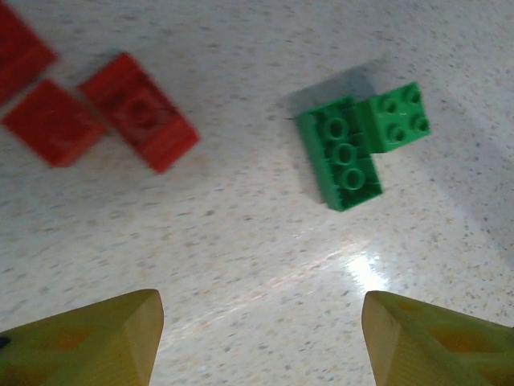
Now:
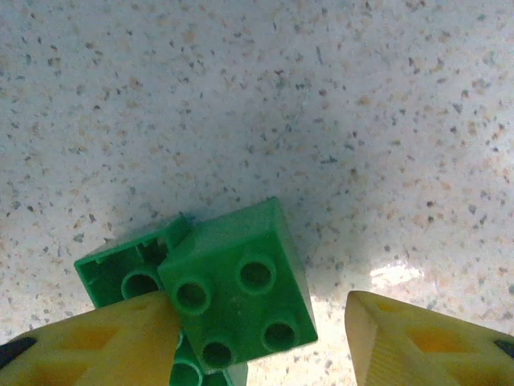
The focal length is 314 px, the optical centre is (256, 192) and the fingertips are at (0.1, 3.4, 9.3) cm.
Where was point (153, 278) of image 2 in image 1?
[342, 121]
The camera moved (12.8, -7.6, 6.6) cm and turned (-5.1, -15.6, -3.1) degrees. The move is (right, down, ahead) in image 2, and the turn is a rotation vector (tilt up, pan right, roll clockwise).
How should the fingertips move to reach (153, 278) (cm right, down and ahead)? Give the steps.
In image 1: (342, 121)
Lens distortion: small
Corrected for the turn = (342, 121) rotated by (5.1, 15.6, 3.1) degrees = (453, 88)
Parallax in x = 453 − 153 = 300 px
Pixels from centre = 453 − 256 = 197 px
Depth = (focal length × move right − pixels from centre × move ahead) ÷ parallax = (314 × 12.8 − 197 × 6.6) ÷ 300 = (4019.2 − 1300.2) ÷ 300 = 2719 ÷ 300 = 9.1 cm
Right of the camera = (x − centre x) × depth ÷ focal length = (153 − 256) × 9.1 ÷ 314 = -3.0 cm
Down from the camera = (y − centre y) × depth ÷ focal length = (278 − 192) × 9.1 ÷ 314 = 2.5 cm
From the fingertips = (right, down, depth) − fingertips = (-3.0, 2.5, 9.1) − (0.1, 3.4, 9.3) = (-3.1, -0.9, -0.2) cm
Between the fingers? maybe
